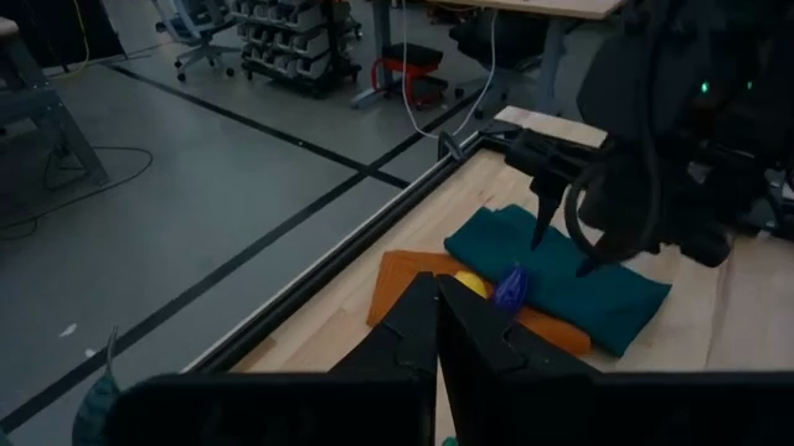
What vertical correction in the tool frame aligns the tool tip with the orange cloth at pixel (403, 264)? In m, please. 0.16 meters down
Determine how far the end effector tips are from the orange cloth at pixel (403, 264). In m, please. 0.39 meters
